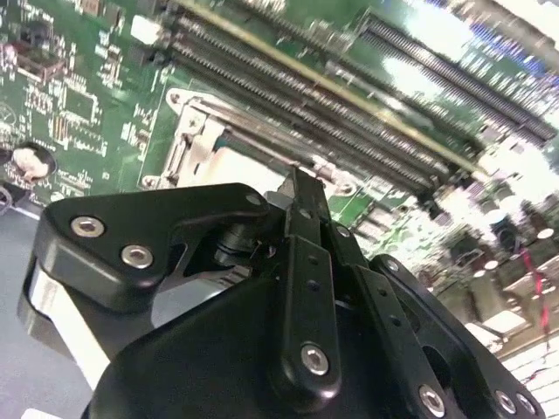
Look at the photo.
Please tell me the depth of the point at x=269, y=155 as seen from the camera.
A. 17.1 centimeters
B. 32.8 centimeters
A
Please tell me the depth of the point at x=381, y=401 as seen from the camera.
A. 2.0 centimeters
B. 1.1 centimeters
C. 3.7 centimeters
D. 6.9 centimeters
D
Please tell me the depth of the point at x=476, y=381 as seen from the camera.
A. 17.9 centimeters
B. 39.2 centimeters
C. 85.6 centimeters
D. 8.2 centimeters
D
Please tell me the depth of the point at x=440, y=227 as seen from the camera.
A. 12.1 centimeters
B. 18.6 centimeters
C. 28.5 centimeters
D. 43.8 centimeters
B
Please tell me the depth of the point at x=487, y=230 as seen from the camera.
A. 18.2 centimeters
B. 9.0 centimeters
A
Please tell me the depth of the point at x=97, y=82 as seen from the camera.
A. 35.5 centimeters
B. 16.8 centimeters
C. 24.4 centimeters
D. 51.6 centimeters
B
